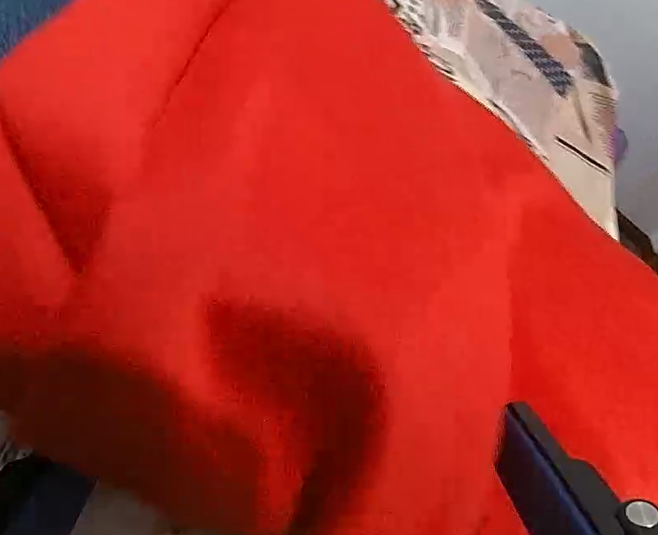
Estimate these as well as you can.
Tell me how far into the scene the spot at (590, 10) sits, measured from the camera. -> Around 1.156 metres
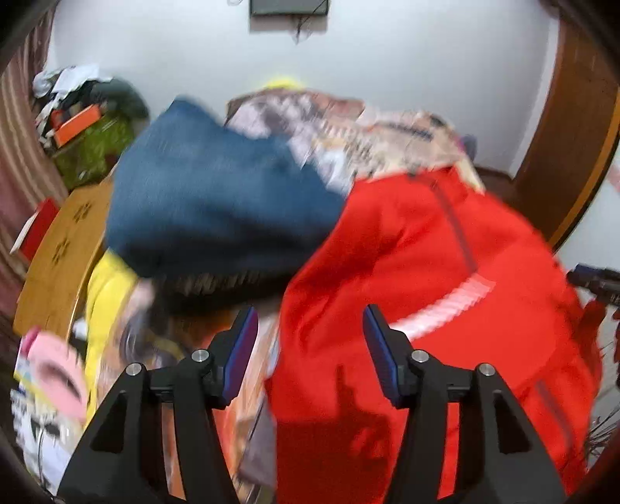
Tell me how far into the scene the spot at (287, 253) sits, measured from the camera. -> Around 0.213 metres
